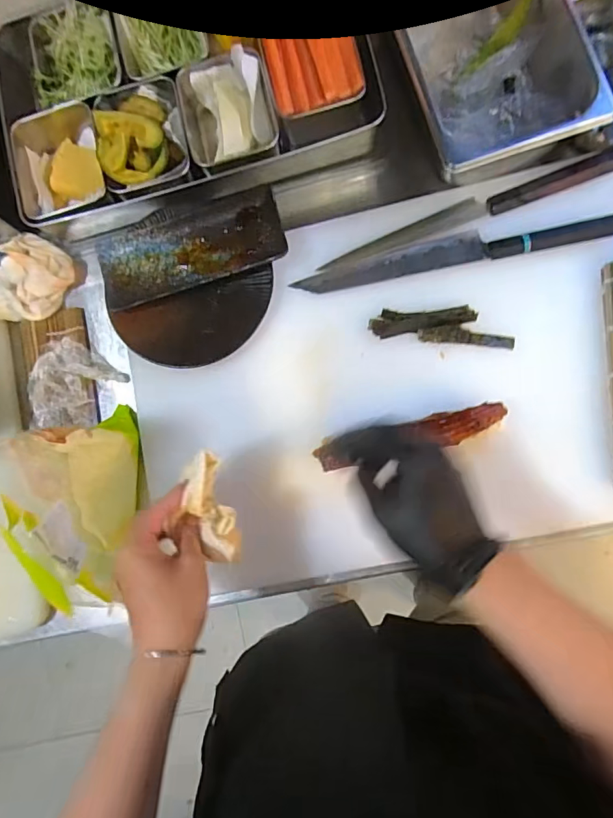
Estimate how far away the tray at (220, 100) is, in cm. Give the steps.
Endpoints: (211, 58), (240, 159)
Actual size ~ 12.8 cm
Size in the image = sqrt((240 - 211)**2 + (159 - 58)**2) = 105 px
Focal length ~ 490 px
Depth = focal length * actual size / size in the image = 490 * 12.8 / 105 = 59.7 cm
